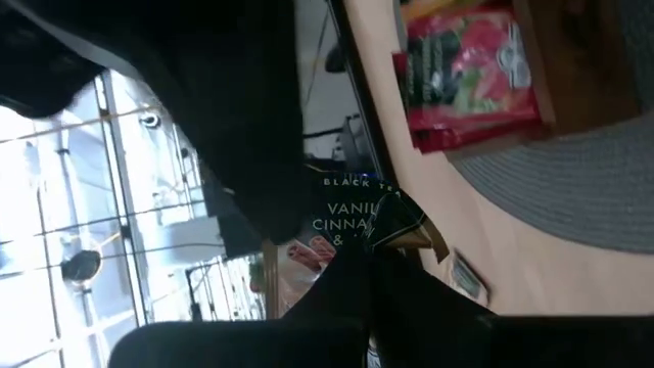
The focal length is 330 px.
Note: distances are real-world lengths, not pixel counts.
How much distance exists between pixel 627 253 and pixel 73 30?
10.14 inches

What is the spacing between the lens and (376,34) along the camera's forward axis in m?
0.422

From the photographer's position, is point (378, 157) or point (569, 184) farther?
point (378, 157)

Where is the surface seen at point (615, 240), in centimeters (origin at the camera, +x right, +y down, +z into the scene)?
(16.3, 3.0, 18.7)

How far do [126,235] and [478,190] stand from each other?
132.82 inches

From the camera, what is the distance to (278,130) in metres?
0.082

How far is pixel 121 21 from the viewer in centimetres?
7.3

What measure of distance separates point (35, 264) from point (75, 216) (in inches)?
19.08

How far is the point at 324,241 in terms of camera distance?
0.097 meters

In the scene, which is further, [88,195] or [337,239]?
[88,195]

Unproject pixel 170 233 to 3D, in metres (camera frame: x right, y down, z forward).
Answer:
(-1.485, 0.429, 3.068)

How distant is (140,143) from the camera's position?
3278 mm

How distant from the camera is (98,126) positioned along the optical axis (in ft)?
10.351

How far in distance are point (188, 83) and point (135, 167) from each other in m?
3.650

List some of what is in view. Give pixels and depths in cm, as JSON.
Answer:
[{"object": "black-tea sachet", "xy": [359, 213], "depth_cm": 9.7}]

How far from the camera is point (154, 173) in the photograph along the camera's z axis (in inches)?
128.22

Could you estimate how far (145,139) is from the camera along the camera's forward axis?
3.298m
